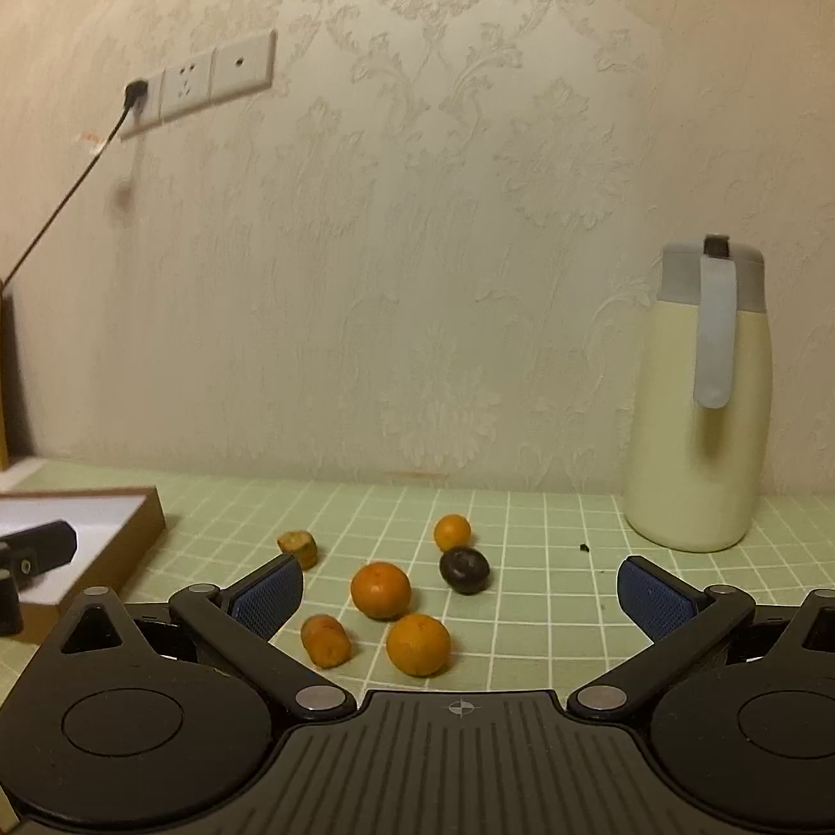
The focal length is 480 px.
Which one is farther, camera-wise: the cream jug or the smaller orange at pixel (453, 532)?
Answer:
the smaller orange
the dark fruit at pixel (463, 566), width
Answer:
3.9 cm
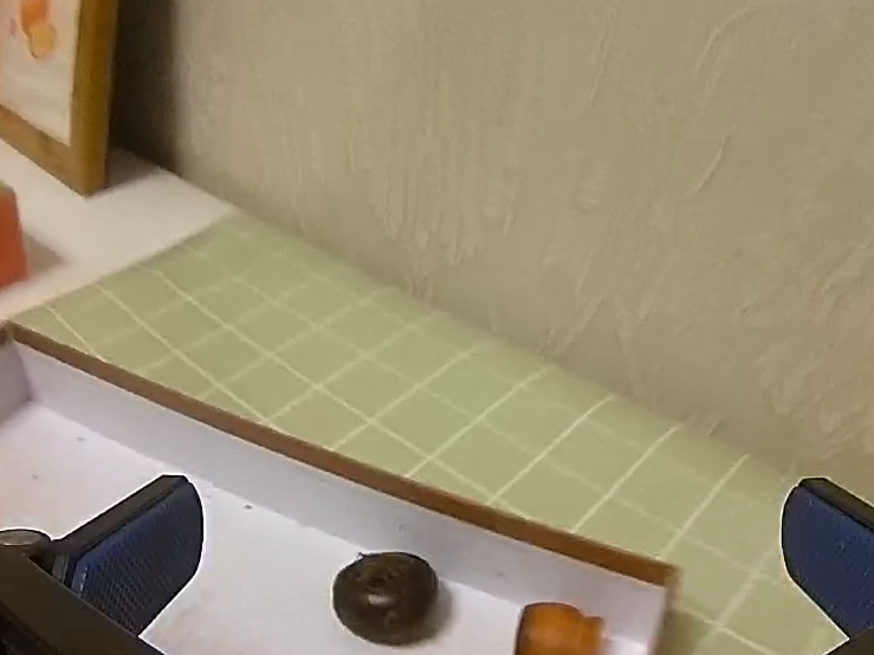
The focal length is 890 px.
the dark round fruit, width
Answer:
3.9 cm
